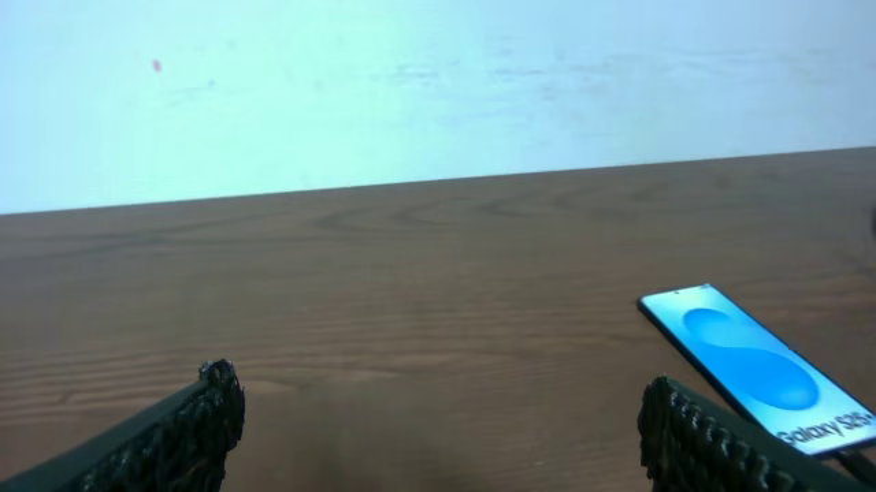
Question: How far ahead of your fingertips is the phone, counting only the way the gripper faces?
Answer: About 15.7 centimeters

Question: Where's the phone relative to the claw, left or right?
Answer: Right

